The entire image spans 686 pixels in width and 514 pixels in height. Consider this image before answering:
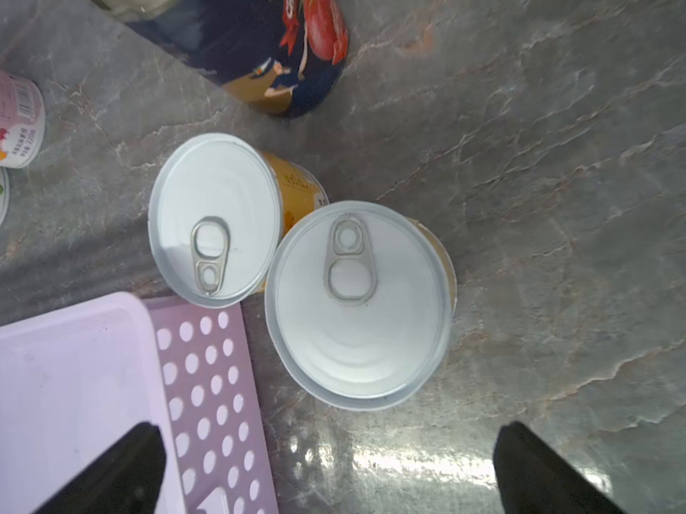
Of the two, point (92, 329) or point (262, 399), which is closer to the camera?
point (262, 399)

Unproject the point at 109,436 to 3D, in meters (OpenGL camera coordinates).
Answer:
(-0.179, -0.128, -0.267)

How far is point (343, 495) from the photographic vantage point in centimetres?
20.8

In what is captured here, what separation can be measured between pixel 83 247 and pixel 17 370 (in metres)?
0.132

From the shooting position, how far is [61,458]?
286mm

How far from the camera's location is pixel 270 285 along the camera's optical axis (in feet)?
0.501

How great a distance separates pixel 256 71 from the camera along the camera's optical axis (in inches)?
6.26

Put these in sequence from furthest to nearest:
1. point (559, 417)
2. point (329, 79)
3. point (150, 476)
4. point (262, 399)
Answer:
point (262, 399), point (329, 79), point (559, 417), point (150, 476)

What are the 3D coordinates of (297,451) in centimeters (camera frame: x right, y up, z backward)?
(-2.8, -10.9, -21.7)

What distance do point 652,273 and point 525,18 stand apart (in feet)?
0.399

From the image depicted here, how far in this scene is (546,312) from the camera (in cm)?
17.2

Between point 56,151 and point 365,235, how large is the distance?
0.298 metres

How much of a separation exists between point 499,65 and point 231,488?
0.244m

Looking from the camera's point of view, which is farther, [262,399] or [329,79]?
[262,399]

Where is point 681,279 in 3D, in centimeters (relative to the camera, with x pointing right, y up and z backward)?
(14.0, -0.9, -15.6)

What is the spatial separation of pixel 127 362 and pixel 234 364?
0.109m

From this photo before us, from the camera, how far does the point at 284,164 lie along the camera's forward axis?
176 mm

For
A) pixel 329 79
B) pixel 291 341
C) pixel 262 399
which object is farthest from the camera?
pixel 262 399

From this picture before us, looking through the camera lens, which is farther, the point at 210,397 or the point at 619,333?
the point at 210,397

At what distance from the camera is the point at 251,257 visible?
0.155m

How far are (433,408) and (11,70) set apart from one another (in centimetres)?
43.4

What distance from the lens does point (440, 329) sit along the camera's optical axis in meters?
0.134

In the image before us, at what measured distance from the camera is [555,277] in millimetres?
171
